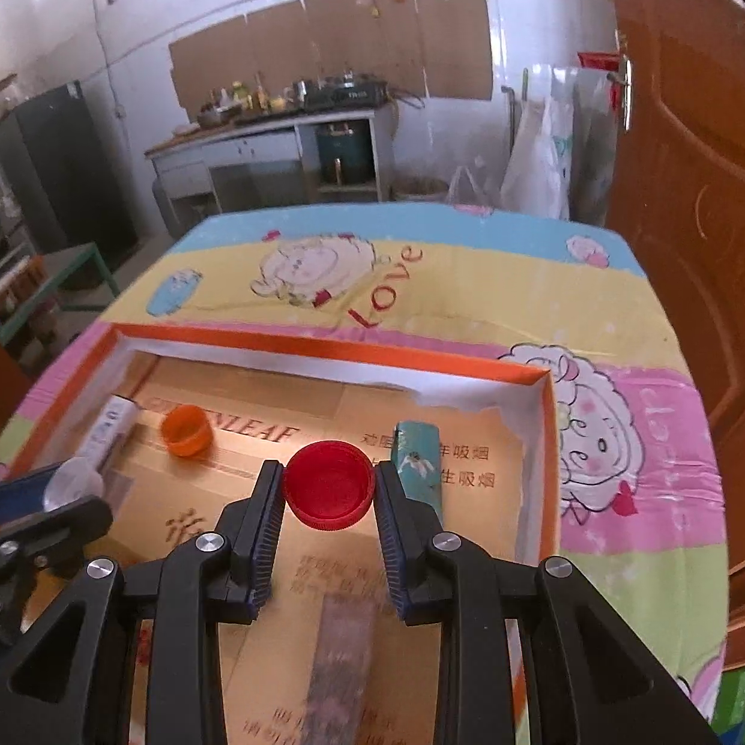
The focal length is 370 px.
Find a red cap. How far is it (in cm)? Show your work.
Location: (326, 480)
Opposite edges: (328, 440), (328, 530)
Apparent size = 530 - 440 = 90 px
Real size ~ 3.0 cm
Distance = focal length * real size / apparent size = 370 * 3.0 / 90 = 12.3 cm
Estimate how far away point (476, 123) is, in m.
1.407
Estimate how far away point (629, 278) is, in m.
0.251
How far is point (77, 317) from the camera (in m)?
1.739
